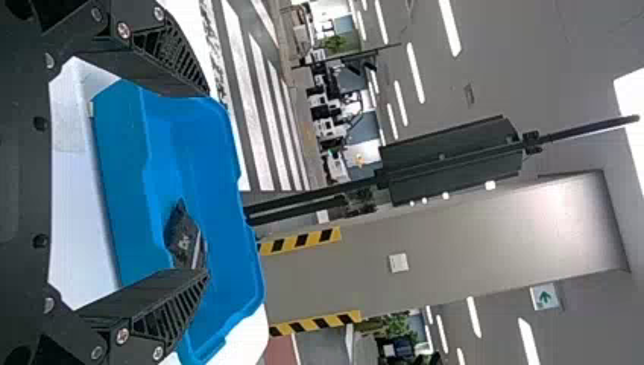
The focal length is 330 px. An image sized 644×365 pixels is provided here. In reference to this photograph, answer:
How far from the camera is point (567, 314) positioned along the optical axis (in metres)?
3.14

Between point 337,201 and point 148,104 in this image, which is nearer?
point 148,104

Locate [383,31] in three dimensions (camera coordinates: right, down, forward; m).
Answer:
(1.259, -3.347, 7.344)

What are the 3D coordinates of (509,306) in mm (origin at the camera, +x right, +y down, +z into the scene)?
(2507, 1725, 4499)

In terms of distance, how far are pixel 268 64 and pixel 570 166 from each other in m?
4.30

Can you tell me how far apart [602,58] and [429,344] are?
693.4cm

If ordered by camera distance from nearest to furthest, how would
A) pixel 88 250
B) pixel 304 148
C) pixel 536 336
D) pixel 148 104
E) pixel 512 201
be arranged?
pixel 88 250 < pixel 148 104 < pixel 512 201 < pixel 536 336 < pixel 304 148

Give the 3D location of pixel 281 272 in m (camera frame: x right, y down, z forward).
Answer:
(-0.349, 0.708, 2.538)

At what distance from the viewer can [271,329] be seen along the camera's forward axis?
8.310 ft

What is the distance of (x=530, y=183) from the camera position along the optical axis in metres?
2.58

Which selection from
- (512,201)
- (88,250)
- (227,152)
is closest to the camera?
(88,250)

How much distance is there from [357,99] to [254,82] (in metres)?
3.90

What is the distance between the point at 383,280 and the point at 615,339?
1889 millimetres

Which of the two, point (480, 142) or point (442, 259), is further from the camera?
point (442, 259)

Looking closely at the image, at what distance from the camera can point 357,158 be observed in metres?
7.68

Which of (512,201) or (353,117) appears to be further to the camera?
(353,117)

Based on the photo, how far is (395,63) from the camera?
7.30 m

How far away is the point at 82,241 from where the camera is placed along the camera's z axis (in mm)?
305

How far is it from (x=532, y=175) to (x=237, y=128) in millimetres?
2931

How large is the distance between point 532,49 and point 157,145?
3.32m

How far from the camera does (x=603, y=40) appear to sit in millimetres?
2085

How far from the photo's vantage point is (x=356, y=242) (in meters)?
2.49

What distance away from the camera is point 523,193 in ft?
7.75
